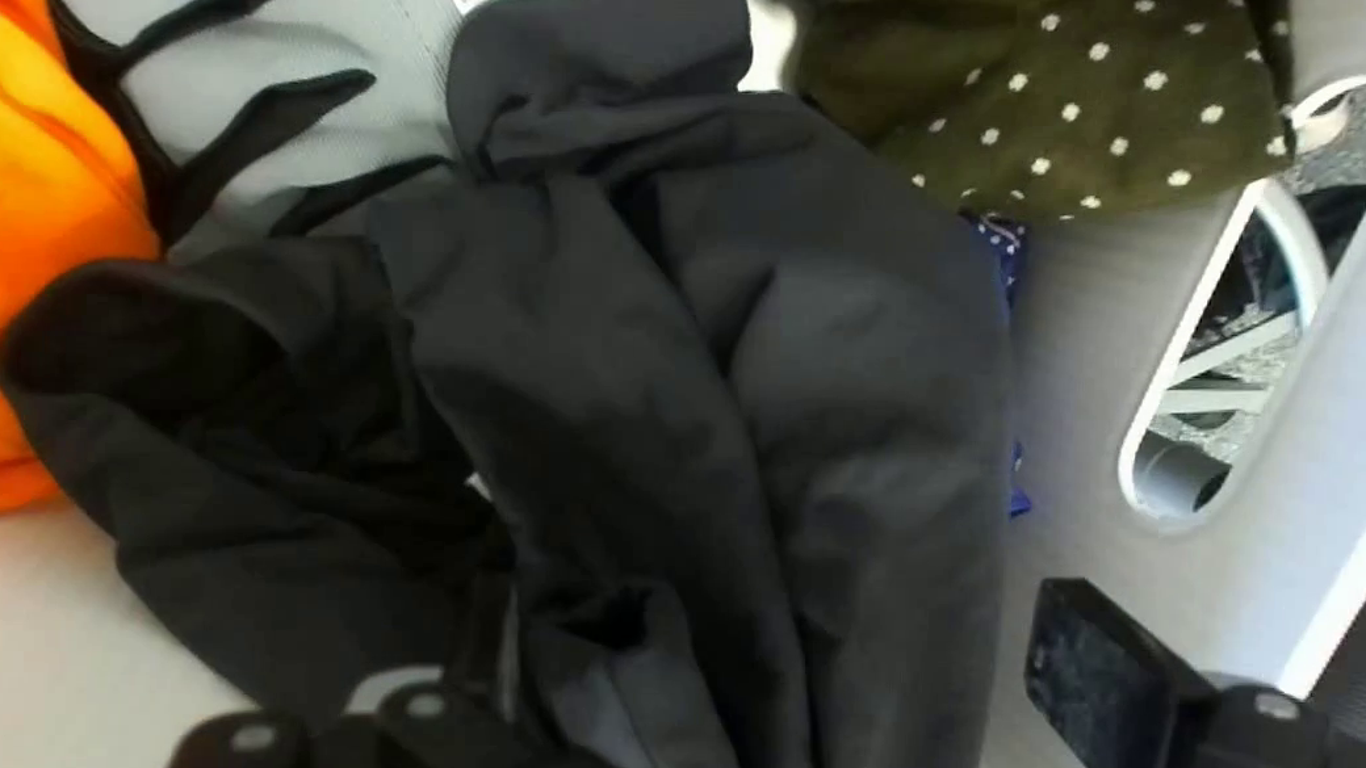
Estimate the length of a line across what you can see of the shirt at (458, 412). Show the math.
Real span: about 21.3 cm
Edges: (16, 412), (1008, 412)
Span in the image = 1008 - 16 = 992 px
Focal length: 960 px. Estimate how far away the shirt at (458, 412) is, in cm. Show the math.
Distance from the camera = focal length * real span / span in the image = 960 * 21.3 / 992 = 20.6 cm
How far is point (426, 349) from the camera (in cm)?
20.3
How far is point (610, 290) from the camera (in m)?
0.198
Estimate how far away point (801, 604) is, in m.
0.192
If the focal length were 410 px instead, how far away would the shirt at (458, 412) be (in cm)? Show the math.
Distance from the camera = focal length * real span / span in the image = 410 * 21.3 / 992 = 8.8 cm
